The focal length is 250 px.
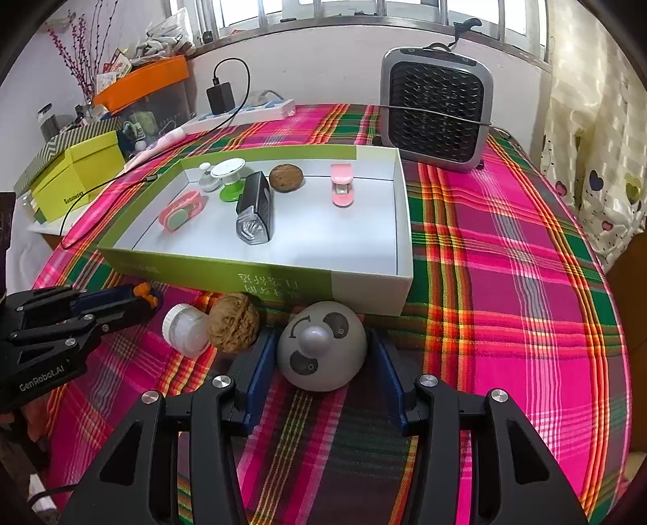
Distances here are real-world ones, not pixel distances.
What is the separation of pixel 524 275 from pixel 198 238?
10.27 inches

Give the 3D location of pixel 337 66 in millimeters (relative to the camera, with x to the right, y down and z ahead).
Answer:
(35, -462, 421)

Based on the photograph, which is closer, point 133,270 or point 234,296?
point 234,296

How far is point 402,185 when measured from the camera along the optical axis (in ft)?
0.521

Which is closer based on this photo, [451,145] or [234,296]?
[234,296]

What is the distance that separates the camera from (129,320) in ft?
0.398

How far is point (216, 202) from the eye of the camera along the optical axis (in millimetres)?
220

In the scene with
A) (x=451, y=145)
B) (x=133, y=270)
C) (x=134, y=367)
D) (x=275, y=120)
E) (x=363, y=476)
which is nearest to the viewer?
(x=363, y=476)

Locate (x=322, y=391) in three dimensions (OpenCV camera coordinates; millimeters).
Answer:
(1, 56, 106)

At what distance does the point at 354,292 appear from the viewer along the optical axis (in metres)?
0.120

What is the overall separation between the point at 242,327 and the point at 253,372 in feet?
0.119

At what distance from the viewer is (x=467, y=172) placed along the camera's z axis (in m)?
0.227

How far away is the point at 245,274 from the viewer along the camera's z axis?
0.411 ft

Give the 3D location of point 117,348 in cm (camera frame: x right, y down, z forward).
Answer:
(-14.8, 5.6, 12.9)

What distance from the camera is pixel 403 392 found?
0.072 m

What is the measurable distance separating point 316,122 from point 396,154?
0.770 ft

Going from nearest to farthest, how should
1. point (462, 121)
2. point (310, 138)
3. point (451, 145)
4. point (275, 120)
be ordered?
point (462, 121) → point (451, 145) → point (310, 138) → point (275, 120)

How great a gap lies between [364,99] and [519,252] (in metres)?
0.498

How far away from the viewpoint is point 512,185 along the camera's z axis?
219 millimetres

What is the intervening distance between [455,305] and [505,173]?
0.787 ft

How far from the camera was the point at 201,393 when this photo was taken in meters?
0.069

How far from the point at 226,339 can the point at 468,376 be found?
12.6 centimetres
